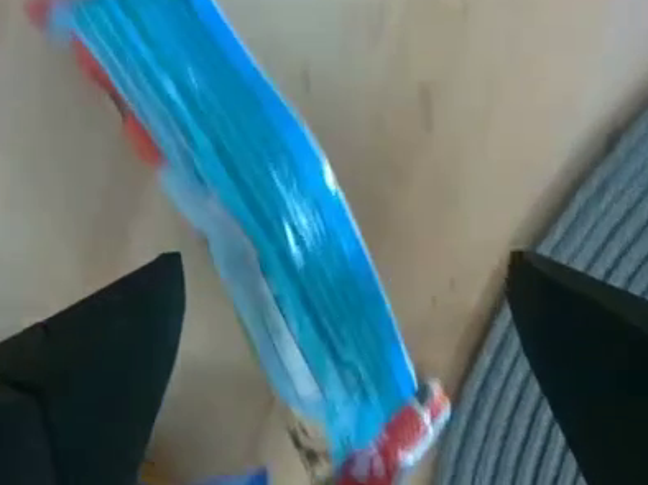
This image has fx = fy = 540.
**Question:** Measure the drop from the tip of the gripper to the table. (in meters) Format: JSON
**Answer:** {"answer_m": 0.020}

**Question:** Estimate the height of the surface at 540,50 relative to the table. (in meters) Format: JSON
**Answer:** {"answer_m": 0.000}

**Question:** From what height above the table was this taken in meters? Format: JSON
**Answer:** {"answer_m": 0.126}

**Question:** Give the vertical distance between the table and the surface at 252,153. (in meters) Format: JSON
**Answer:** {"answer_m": 0.020}

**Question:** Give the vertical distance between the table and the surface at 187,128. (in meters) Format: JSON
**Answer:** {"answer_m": 0.016}

